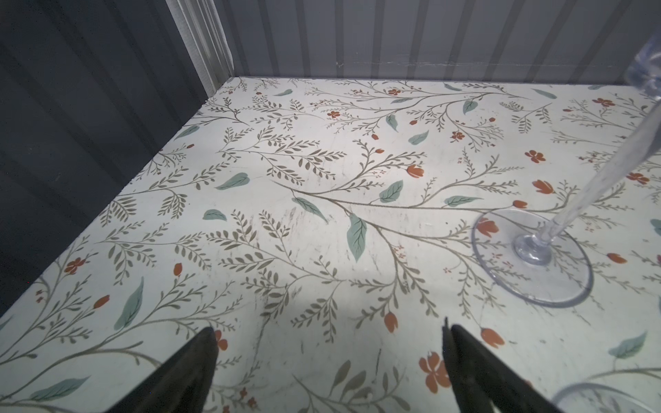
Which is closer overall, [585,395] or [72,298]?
[585,395]

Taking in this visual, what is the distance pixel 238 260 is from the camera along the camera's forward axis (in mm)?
174

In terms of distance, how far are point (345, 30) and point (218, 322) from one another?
38.1 centimetres

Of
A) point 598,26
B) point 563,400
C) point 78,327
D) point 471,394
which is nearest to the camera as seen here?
point 471,394

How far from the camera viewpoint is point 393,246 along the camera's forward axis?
0.568 feet

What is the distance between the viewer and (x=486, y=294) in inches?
5.86

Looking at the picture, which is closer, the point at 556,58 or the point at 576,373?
the point at 576,373

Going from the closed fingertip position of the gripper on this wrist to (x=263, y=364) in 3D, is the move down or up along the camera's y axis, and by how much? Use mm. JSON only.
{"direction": "down", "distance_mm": 34}

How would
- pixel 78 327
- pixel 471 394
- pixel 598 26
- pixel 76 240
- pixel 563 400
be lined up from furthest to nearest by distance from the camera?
pixel 598 26, pixel 76 240, pixel 78 327, pixel 563 400, pixel 471 394

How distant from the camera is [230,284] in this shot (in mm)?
163

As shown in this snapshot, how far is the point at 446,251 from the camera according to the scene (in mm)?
168

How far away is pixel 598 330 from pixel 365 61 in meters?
0.381

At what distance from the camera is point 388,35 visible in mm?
337

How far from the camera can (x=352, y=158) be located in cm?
23.6

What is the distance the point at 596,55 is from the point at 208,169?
1.673 ft

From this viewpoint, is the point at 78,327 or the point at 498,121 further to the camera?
the point at 498,121

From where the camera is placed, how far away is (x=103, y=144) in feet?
0.839

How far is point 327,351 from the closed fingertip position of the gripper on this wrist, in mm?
49

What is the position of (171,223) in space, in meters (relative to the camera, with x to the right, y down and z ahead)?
(-0.137, 0.014, 0.199)

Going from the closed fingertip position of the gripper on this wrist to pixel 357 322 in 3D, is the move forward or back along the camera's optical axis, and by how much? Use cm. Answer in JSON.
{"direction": "forward", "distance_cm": 4.9}

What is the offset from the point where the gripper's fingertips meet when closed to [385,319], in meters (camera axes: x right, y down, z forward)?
(0.035, 0.014, 0.049)

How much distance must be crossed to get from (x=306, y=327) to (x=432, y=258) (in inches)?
3.83

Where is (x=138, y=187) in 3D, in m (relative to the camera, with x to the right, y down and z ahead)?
(-0.191, -0.018, 0.230)

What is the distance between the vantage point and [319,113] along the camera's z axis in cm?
29.2

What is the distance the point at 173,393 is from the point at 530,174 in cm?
27.8

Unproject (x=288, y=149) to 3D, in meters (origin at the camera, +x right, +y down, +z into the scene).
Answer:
(-0.046, -0.059, 0.252)
